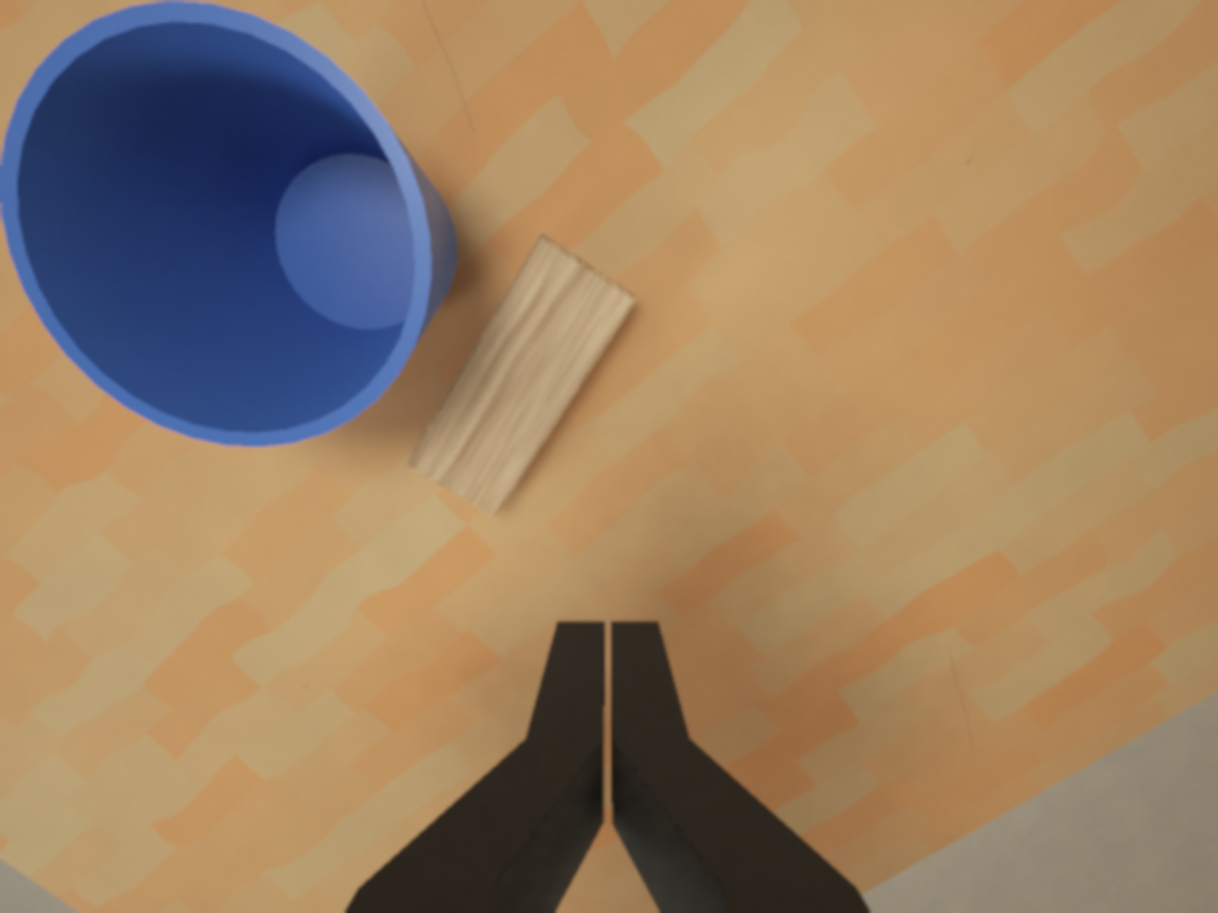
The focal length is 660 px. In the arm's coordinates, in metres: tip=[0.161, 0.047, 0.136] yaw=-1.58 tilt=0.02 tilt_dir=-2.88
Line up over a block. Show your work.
Block: pixel (520, 375)
Going straight down, the gripper lands at: (606, 463)
Error right in the picture ≈ -0.024 m
Error up in the picture ≈ 0.033 m
Picture right, in the arm's axes = (cos(yaw), sin(yaw)) = (cos(-1.58), sin(-1.58)) = (-0.009, -1.000)
Picture up, in the arm's axes = (-sin(yaw), cos(yaw)) = (1.000, -0.009)
Move = error right × picture right + error up × picture up = -0.024 × (-0.009, -1.000) + 0.033 × (1.000, -0.009) = (0.033, 0.024) m
Goal = tip + move = (0.161, 0.047) + (0.033, 0.024) = (0.194, 0.071) m
Length of the move = √(0.033² + 0.024²) = 0.041 m
Already lined up (within 0.02 m)? 0.041 ≥ 0.02, so no
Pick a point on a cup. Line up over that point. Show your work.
Cup: pixel (219, 223)
Going straight down, the gripper lands at: (606, 463)
Error right in the picture ≈ -0.098 m
Error up in the picture ≈ 0.073 m
Picture right, in the arm's axes = (cos(yaw), sin(yaw)) = (cos(-1.58), sin(-1.58)) = (-0.009, -1.000)
Picture up, in the arm's axes = (-sin(yaw), cos(yaw)) = (1.000, -0.009)
Move = error right × picture right + error up × picture up = -0.098 × (-0.009, -1.000) + 0.073 × (1.000, -0.009) = (0.074, 0.097) m
Goal = tip + move = (0.161, 0.047) + (0.074, 0.097) = (0.235, 0.144) m
Length of the move = √(0.074² + 0.097²) = 0.122 m
Already lined up (within 0.02 m)? 0.122 ≥ 0.02, so no
